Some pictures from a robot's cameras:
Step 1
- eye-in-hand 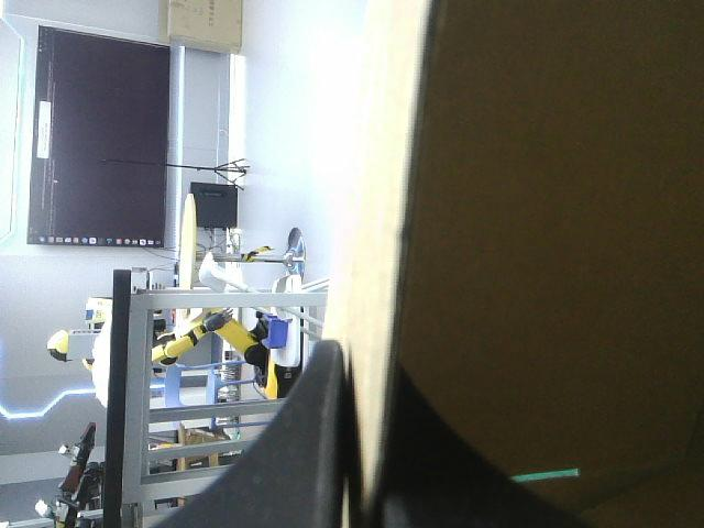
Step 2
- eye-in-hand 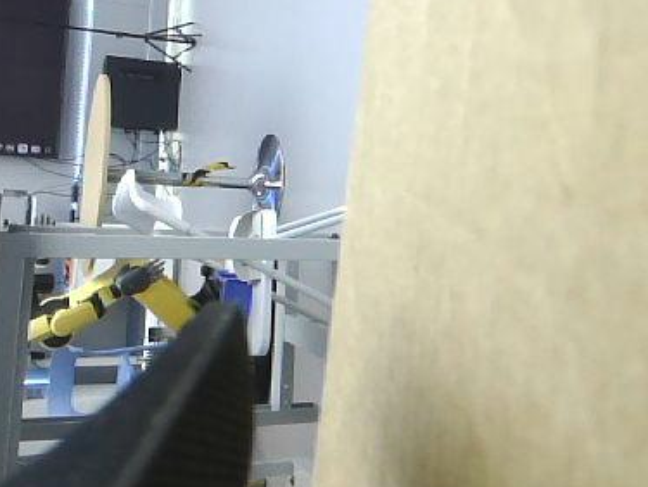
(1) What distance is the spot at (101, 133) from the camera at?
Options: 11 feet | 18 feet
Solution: 11 feet
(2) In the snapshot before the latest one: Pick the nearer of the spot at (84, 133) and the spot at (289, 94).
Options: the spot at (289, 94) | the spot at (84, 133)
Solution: the spot at (289, 94)
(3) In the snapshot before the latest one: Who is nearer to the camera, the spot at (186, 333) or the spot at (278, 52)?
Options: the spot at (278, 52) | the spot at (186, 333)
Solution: the spot at (186, 333)
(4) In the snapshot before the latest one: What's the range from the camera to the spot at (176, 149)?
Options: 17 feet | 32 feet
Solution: 17 feet
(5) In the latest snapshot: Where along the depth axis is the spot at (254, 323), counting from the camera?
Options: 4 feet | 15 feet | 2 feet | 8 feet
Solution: 8 feet
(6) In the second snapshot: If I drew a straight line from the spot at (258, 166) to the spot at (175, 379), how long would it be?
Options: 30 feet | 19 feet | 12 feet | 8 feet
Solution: 12 feet
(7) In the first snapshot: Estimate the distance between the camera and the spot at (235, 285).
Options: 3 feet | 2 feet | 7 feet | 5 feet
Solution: 7 feet
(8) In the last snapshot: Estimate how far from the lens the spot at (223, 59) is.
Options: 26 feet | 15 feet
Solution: 15 feet
